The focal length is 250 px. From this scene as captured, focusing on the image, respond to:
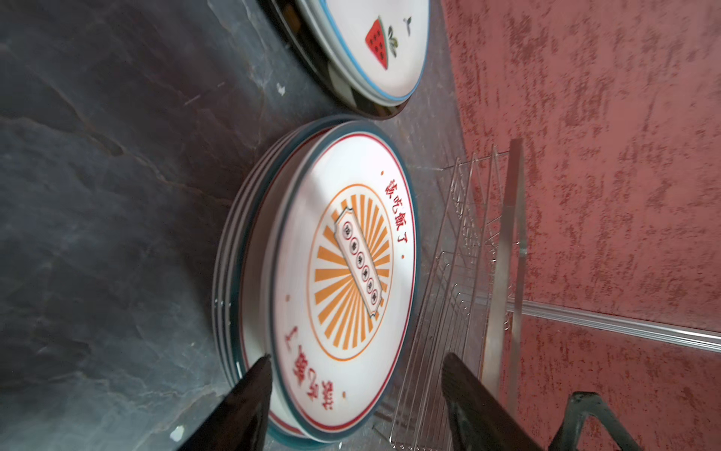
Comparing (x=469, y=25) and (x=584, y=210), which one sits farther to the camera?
(x=584, y=210)

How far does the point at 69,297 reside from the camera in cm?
9.1

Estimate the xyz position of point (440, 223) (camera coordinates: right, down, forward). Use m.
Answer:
(0.141, -0.002, 0.430)

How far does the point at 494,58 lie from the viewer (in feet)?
1.475

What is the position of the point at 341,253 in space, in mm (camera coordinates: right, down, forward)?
(-11, 19, 172)

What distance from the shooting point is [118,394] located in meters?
0.103

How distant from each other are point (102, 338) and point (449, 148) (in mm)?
477

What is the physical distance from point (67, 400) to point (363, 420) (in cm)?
15.6

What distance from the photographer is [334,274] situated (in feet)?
0.544

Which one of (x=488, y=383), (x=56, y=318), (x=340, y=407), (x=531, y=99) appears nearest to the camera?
(x=56, y=318)

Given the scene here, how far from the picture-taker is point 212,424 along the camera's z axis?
0.064 meters

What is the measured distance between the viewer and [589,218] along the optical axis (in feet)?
1.860

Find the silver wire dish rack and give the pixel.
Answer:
[449, 273]

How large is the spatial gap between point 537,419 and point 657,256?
0.482m

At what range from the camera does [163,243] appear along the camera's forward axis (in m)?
0.113

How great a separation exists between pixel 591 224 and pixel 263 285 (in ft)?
2.425

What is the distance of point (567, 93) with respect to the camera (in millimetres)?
435

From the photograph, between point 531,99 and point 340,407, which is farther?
point 531,99
